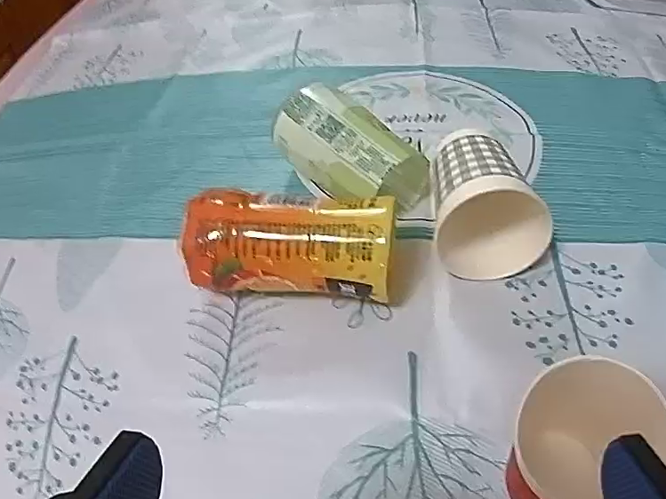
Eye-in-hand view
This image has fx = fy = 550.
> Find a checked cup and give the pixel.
(487, 218)
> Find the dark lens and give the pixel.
Not in this picture.
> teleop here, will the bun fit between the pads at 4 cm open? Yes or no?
Not in the image.
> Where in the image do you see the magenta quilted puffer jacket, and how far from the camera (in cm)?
Not in view.
